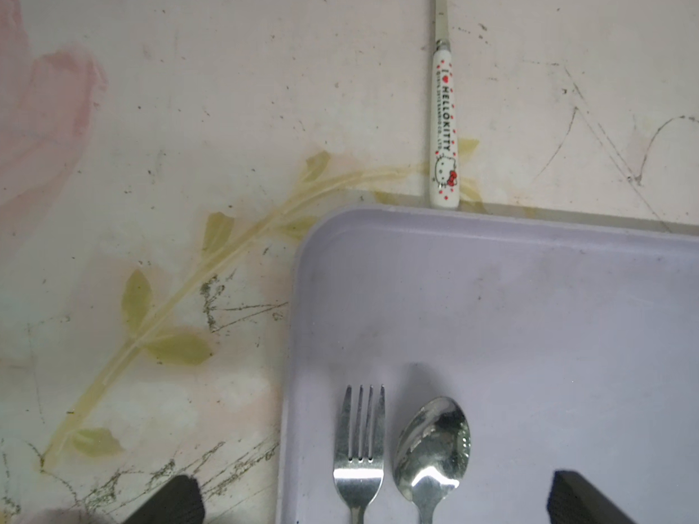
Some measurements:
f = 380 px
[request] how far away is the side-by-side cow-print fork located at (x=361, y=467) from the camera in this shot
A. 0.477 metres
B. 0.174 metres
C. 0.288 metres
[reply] B
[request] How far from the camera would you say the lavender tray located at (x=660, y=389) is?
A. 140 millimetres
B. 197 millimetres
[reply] B
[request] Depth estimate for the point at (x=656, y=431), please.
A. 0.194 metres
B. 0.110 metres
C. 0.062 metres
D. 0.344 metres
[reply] A
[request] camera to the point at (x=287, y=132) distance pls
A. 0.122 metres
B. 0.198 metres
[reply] B
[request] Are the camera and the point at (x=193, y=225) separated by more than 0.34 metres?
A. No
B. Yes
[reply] A
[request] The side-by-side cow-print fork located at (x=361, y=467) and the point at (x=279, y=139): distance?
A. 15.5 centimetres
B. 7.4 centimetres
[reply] A
